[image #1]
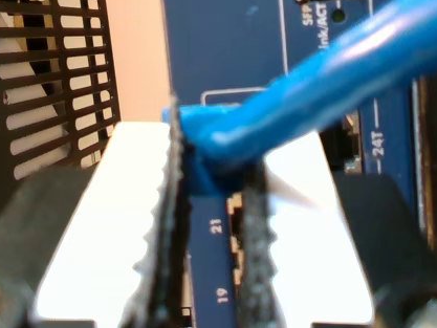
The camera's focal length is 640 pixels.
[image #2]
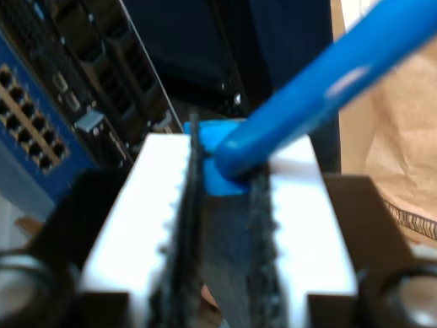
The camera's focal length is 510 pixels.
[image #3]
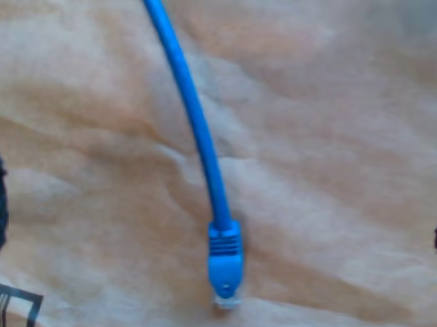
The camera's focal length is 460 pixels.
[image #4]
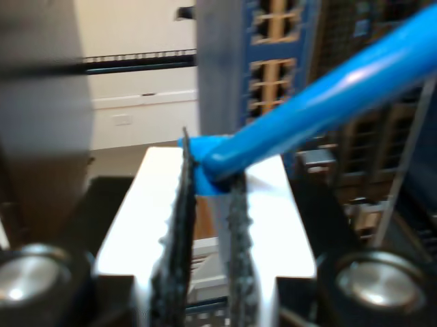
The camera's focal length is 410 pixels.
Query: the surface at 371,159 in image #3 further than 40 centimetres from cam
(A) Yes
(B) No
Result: (B)
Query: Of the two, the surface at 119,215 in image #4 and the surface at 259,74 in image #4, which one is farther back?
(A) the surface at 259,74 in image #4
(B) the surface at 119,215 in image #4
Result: (A)
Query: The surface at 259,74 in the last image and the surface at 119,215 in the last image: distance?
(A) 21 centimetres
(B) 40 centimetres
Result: (A)
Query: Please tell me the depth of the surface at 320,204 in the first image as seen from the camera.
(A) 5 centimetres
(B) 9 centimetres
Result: (B)
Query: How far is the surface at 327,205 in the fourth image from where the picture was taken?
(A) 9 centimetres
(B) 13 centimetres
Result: (A)
